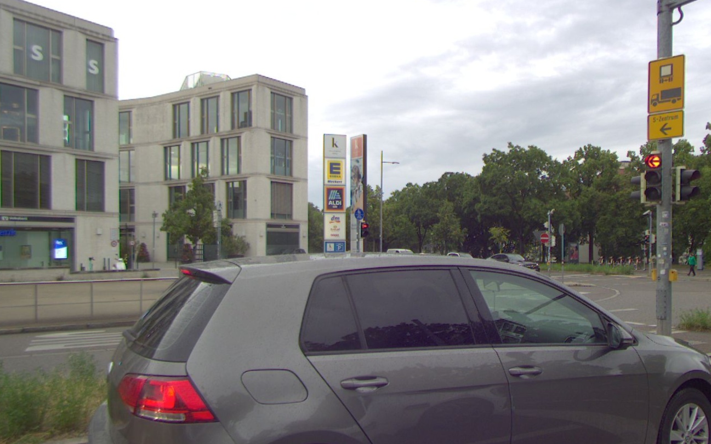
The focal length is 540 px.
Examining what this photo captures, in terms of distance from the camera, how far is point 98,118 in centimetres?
3914

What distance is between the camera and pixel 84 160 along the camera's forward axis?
127 ft

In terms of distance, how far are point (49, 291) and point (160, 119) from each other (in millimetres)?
39911

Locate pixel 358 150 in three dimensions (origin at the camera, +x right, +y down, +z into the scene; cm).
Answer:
(31, -503, 3983)

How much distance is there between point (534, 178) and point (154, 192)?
40.6 m

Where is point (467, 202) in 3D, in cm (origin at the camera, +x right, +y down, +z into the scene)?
(1388, -236, 6561)

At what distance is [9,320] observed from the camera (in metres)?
12.6

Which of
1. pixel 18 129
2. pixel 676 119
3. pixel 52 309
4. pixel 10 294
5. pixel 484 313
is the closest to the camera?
pixel 484 313

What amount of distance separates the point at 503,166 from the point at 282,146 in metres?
24.8

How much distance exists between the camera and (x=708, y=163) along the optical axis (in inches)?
1875

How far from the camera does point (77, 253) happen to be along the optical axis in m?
37.8

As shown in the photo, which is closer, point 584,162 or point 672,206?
point 672,206

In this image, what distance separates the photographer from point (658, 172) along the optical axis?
171 feet

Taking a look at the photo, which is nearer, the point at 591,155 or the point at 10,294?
the point at 10,294

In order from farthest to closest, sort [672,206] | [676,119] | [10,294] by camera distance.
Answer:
[672,206]
[10,294]
[676,119]

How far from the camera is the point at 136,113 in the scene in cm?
5866

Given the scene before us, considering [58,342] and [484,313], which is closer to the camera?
[484,313]

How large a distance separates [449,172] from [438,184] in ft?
7.40

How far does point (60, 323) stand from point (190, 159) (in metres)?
44.2

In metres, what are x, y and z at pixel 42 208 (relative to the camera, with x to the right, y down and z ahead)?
(-19.83, -0.80, 36.30)

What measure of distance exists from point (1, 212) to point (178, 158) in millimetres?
21758

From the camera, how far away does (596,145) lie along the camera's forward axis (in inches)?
2785

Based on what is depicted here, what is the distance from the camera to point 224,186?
5176 cm
